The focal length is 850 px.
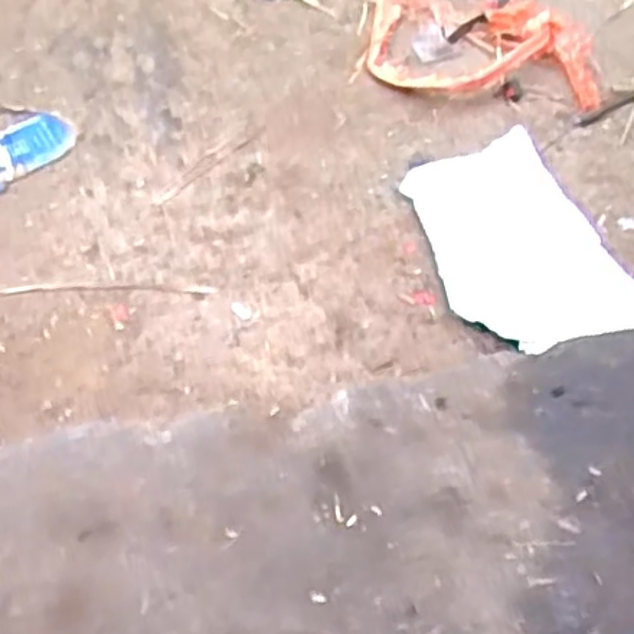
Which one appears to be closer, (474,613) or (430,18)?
(474,613)

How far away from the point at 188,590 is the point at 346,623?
0.110m

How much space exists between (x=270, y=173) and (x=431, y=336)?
25.8cm

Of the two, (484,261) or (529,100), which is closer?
(484,261)

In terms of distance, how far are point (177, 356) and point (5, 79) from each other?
0.455 m

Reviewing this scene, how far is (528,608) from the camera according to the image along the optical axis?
569 millimetres

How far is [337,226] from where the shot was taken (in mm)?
853

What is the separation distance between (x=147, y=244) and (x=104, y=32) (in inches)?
13.45

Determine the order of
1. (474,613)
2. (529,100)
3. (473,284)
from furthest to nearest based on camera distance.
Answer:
1. (529,100)
2. (473,284)
3. (474,613)

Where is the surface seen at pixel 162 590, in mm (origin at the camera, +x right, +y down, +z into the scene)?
(-106, 187, 587)

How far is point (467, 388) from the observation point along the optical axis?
2.081ft

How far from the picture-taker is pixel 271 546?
58.7 centimetres

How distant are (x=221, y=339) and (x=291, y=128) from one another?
0.918ft

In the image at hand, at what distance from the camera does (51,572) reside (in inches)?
23.31

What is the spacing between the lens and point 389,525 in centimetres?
59.0

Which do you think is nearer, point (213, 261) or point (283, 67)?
point (213, 261)

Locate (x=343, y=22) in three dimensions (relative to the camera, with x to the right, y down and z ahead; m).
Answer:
(0.032, -0.355, 1.016)

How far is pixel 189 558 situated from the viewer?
1.935 ft

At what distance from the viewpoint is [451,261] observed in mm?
823

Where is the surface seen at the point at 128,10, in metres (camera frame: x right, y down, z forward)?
(-0.238, -0.388, 1.062)

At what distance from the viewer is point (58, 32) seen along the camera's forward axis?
103.7cm

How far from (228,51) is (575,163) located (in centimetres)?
42.1

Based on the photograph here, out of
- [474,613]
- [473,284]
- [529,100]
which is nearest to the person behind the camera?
[474,613]
